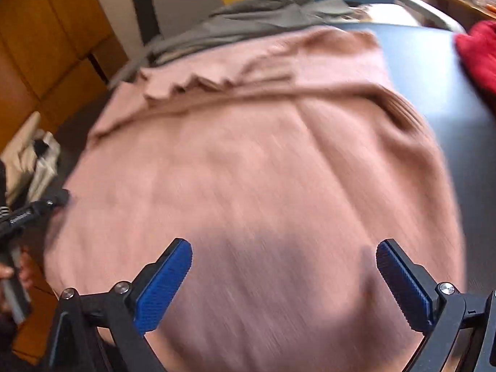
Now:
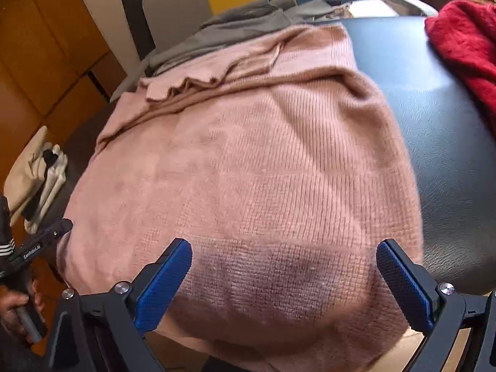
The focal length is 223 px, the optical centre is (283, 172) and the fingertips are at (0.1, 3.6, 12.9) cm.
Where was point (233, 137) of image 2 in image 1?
[251, 161]
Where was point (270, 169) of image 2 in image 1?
[298, 211]
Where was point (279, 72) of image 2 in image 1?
[306, 82]
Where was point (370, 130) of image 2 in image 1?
[418, 175]
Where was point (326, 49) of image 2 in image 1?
[359, 59]
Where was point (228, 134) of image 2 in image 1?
[245, 155]
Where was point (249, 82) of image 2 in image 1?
[270, 89]
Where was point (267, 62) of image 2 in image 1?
[290, 66]
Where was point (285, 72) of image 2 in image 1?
[313, 82]
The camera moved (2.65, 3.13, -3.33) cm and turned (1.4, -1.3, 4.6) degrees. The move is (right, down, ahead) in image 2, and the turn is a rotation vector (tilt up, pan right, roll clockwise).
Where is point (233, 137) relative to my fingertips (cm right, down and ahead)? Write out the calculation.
Same point in image 1: (251, 161)
Lens distortion: small
With the camera's turn undone = (251, 161) rotated by (-1.4, 1.3, -4.6) degrees = (256, 169)
Disparity in y = 169 - 137 = 32 px
Pixels from centre = 169 - 172 = -3 px
Depth = (focal length × move down - pixels from centre × move ahead) / disparity = (223 × 3.13 - (-3) × (-3.33)) / 32 = (697.99 - 9.99) / 32 = 688 / 32 = 21.5 cm
Right of the camera ≈ -5.0 cm
Down from the camera ≈ -3.4 cm
Offset = (right, down, depth) - fingertips = (-5.0, -3.4, 21.5) - (0.1, 3.6, 12.9) = (-5.1, -7.0, 8.6) cm
Between the fingers? no
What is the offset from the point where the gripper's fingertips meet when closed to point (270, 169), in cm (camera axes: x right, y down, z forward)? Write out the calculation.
Same point in image 1: (298, 211)
Lens distortion: small
With the camera's turn undone = (298, 211) rotated by (-1.4, 1.3, -4.6) degrees = (306, 215)
Disparity in y = 215 - 169 = 46 px
Pixels from centre = 215 - 172 = 43 px
Depth = (focal length × move down - pixels from centre × move ahead) / disparity = (223 × 3.13 - 43 × (-3.33)) / 46 = (697.99 - (-143.19)) / 46 = 841.18 / 46 = 18.3 cm
Right of the camera = (x - centre x) × depth / focal length = (270 - 283) × 18.3 / 223 = -1.1 cm
Down from the camera = (y - centre y) × depth / focal length = (169 - 172) × 18.3 / 223 = -0.2 cm
Offset = (right, down, depth) - fingertips = (-1.1, -0.2, 18.3) - (0.1, 3.6, 12.9) = (-1.2, -3.8, 5.4) cm
Between the fingers? no
